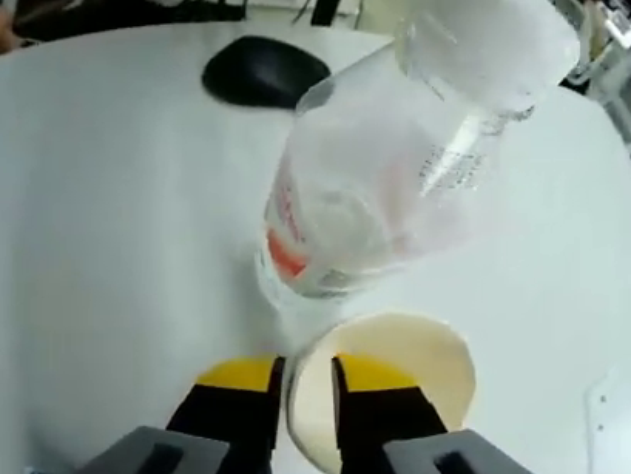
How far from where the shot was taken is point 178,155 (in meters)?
0.20

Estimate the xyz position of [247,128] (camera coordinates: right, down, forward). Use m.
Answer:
(-0.049, -0.078, 0.224)

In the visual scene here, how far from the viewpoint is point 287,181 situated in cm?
9.4

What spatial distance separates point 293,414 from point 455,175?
8.5cm

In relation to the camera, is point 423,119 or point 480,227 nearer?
point 423,119

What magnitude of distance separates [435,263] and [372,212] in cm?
17.0

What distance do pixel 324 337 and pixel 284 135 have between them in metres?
0.17

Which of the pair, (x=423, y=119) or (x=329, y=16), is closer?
(x=423, y=119)

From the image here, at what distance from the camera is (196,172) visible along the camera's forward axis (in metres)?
0.20

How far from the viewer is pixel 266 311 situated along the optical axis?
0.600ft

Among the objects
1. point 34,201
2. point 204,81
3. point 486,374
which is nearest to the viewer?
point 34,201

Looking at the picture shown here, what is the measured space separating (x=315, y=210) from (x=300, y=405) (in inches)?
2.47

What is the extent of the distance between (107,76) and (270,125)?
0.15 metres

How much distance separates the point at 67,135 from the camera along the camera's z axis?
180 millimetres

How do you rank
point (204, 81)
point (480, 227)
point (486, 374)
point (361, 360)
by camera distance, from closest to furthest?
point (361, 360)
point (486, 374)
point (204, 81)
point (480, 227)

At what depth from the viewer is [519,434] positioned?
193 mm

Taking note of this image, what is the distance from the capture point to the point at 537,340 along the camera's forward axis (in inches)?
9.05

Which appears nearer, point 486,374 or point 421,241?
point 421,241

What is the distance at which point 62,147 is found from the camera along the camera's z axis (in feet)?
0.58

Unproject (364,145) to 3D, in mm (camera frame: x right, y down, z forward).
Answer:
(11, -20, 71)

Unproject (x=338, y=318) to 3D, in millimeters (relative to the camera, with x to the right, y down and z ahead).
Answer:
(14, 50, 193)

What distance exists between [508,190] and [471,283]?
0.394 feet

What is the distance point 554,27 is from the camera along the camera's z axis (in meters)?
0.04
